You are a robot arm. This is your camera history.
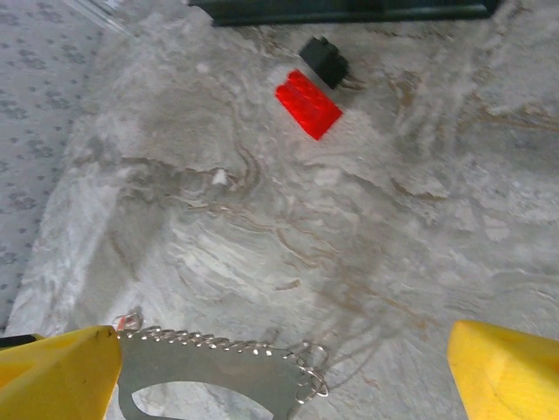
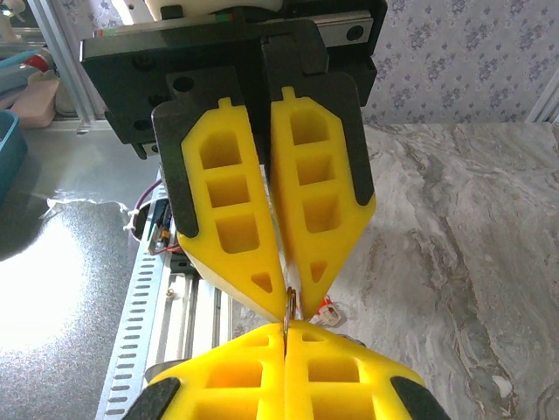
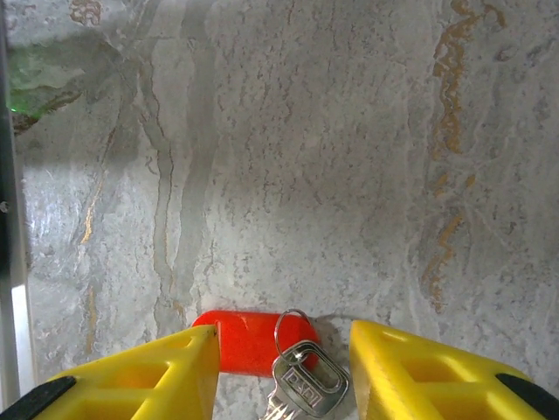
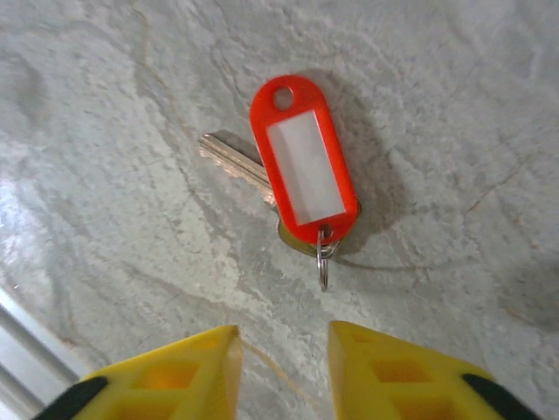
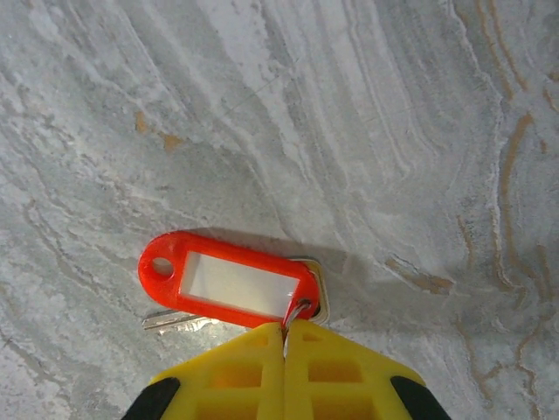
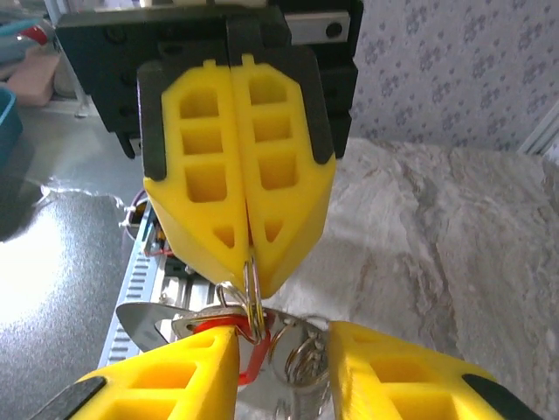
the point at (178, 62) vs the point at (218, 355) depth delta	0.027 meters
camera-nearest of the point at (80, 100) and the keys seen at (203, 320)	the keys seen at (203, 320)
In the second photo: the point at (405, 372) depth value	0.065 meters
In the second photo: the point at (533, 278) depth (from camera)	0.459 meters
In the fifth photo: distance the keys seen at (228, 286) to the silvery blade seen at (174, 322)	0.021 meters
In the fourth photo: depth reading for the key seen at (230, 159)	0.104 meters
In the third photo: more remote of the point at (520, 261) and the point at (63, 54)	the point at (63, 54)
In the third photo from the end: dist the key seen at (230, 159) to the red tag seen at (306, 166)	0.024 meters
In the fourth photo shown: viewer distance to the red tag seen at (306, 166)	0.099 meters
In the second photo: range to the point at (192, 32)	0.103 meters
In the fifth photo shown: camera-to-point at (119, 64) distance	0.072 meters
